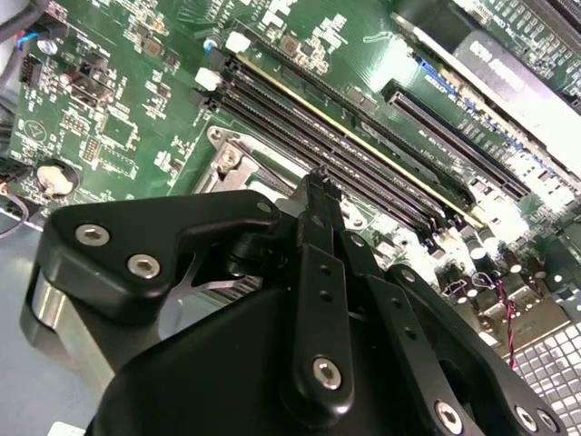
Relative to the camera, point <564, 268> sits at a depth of 208 mm.
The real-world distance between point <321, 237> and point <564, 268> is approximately 179 mm.
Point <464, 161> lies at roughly 174 mm from the camera.
